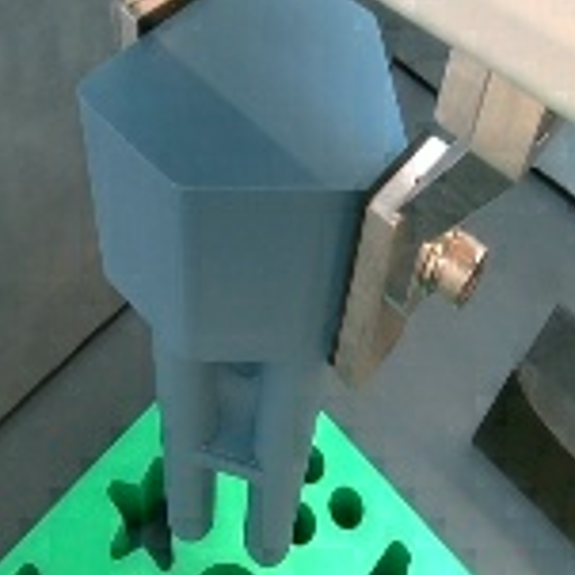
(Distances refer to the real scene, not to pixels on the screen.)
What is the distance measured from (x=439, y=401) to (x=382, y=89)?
363mm

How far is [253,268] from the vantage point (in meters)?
0.13

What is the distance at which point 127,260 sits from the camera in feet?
0.48

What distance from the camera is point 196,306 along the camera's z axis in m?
0.14

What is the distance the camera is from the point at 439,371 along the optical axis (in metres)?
0.49

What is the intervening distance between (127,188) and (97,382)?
33.8cm

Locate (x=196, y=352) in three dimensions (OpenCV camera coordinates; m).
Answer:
(-0.023, 0.012, 0.149)

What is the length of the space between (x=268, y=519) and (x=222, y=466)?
0.03 m

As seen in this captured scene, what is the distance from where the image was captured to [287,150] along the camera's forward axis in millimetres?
125

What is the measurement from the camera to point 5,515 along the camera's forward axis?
0.39 m

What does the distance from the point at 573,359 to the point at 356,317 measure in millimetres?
397

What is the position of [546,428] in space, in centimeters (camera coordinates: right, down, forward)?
(16.8, 7.0, 40.4)

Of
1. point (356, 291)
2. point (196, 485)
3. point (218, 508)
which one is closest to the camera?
point (356, 291)

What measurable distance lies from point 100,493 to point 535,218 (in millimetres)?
434

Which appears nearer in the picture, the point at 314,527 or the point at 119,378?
the point at 314,527

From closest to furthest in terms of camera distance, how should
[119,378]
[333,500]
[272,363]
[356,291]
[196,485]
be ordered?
1. [356,291]
2. [272,363]
3. [196,485]
4. [333,500]
5. [119,378]

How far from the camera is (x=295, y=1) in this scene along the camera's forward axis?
0.497ft

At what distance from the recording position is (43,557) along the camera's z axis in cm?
32.7

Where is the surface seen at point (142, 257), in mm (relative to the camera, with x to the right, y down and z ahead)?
(-35, -5, 141)

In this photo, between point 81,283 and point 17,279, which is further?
point 81,283

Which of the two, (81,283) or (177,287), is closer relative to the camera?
(177,287)

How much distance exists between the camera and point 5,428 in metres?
0.42

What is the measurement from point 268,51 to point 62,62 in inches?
13.49
